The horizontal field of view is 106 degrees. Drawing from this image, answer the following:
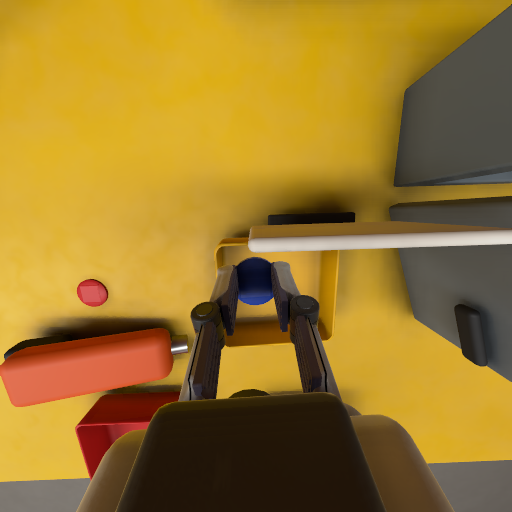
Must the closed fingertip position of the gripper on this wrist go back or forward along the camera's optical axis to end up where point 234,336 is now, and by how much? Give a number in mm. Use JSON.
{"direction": "forward", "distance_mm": 99}

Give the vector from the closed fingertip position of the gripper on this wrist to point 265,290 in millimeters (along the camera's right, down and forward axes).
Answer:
(8, 4, 13)

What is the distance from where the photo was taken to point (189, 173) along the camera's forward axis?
22.3 centimetres

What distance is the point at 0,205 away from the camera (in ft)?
0.748

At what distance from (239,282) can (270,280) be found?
0.078 ft

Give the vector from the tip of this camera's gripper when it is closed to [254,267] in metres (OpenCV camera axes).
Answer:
(0.000, -0.014, 0.011)

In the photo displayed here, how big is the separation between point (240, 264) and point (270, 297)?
35 millimetres

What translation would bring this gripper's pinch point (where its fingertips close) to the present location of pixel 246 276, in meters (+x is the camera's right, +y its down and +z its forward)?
(-0.006, -0.007, 0.012)

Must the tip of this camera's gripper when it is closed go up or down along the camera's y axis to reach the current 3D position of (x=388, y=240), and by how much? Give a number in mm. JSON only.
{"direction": "up", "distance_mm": 30}

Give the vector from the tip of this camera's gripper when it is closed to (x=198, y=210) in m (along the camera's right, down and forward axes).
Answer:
(-0.069, -0.078, 0.098)

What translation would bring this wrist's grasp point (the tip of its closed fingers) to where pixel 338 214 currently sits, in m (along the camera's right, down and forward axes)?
(0.094, -0.070, 0.083)

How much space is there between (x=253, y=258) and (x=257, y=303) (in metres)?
0.036

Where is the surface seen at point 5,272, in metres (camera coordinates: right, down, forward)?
(-0.320, 0.021, 0.246)

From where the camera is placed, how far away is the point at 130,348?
227mm

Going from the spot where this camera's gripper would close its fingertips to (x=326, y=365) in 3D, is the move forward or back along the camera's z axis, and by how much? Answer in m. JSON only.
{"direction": "back", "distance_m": 0.057}

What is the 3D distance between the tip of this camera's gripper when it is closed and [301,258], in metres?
0.125

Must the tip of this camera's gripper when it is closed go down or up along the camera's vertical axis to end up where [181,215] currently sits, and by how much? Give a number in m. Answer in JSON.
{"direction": "up", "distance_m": 0.072}

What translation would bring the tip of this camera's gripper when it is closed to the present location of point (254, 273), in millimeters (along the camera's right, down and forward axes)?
(0, -10, 11)

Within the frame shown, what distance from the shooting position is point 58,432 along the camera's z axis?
30.5cm

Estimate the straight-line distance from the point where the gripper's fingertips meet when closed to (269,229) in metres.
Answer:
0.043
